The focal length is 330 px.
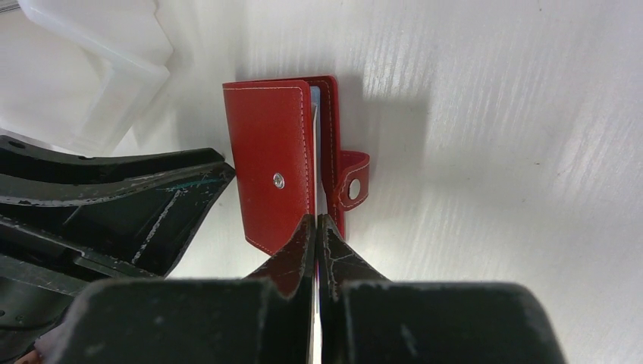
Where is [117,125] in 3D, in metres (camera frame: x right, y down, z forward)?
(-0.147, -0.042, 0.237)

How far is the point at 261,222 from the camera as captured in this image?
7.88 inches

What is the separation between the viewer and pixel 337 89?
0.167 meters

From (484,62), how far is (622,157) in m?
0.064

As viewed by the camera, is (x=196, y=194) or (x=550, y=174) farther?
(x=196, y=194)

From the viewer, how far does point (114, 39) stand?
18.8 cm

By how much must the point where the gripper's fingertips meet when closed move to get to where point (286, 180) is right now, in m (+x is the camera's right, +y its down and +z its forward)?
(-0.016, -0.018, 0.023)

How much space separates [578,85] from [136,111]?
252mm

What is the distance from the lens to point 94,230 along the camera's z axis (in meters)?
0.175

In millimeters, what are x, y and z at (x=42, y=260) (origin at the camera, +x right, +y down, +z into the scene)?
(-136, 38, 159)

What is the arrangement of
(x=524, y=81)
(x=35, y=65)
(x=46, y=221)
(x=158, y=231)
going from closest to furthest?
(x=524, y=81), (x=46, y=221), (x=158, y=231), (x=35, y=65)

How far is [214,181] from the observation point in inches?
8.20

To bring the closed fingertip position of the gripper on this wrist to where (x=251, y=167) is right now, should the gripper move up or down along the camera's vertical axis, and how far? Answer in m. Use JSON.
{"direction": "up", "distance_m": 0.026}

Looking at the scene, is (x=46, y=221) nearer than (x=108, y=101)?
Yes

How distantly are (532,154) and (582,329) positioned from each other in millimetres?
86

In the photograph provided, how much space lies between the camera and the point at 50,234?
156mm

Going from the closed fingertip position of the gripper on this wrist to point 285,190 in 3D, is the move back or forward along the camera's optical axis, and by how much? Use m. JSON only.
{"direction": "forward", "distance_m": 0.026}

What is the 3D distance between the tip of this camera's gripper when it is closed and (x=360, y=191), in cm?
3.7

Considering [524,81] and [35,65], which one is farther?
[35,65]

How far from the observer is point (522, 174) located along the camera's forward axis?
0.144m

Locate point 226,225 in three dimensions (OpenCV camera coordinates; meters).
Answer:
(-0.074, 0.034, 0.260)

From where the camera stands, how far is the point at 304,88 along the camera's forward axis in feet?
0.483

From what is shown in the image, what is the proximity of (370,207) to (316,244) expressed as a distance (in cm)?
8.7

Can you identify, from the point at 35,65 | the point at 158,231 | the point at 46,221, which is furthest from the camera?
the point at 35,65

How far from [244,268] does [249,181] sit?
0.099 meters

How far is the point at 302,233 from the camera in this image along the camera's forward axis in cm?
11.5

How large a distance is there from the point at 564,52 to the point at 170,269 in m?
0.227
